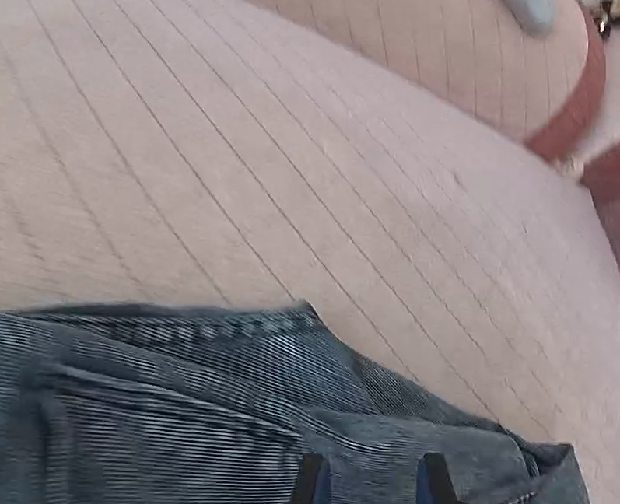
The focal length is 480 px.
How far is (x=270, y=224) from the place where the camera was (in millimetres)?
268

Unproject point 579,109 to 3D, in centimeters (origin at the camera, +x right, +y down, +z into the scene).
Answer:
(37.5, -22.4, 59.0)

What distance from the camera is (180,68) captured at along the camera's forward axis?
0.999ft

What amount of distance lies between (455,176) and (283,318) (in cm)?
28.3

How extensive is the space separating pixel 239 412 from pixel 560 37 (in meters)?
0.60

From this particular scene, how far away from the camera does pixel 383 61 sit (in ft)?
1.70

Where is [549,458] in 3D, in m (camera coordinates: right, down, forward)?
(0.135, 0.114, 0.227)

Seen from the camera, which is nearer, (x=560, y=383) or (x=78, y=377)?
(x=78, y=377)

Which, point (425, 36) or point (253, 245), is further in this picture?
point (425, 36)

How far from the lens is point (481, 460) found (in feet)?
0.68

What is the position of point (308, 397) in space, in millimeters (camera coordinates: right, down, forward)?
(-1, 59, 188)

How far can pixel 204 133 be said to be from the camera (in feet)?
0.92

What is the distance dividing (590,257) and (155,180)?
52.5 centimetres

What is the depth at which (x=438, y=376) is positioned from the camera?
270 millimetres

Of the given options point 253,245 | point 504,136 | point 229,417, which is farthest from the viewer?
point 504,136

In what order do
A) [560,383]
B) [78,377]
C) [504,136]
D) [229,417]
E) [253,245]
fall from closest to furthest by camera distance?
[78,377]
[229,417]
[253,245]
[560,383]
[504,136]

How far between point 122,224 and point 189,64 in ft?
0.50

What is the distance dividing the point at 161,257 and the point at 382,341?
0.13 m

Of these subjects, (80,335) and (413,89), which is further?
(413,89)

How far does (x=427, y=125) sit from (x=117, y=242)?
0.34 metres

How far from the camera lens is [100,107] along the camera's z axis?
249mm

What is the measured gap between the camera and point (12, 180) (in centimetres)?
19.7

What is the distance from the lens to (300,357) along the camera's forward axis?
0.20 m
